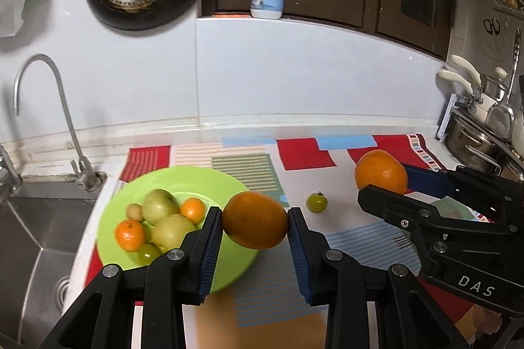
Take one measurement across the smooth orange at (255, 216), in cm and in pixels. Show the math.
Real size ≈ 3.1 cm
Opposite edges: (246, 248), (263, 194)
Size in the image = √((263 - 246)² + (248 - 194)²) = 57 px
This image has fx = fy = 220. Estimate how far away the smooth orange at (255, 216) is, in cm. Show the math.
Distance from the camera = focal length × real size / size in the image = 220 × 3.1 / 57 = 12.0 cm
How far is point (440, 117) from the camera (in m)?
0.551
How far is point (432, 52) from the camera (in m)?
0.486
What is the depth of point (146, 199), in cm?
25.4
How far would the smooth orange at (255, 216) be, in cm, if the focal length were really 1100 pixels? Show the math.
Distance from the camera = focal length × real size / size in the image = 1100 × 3.1 / 57 = 59.8 cm
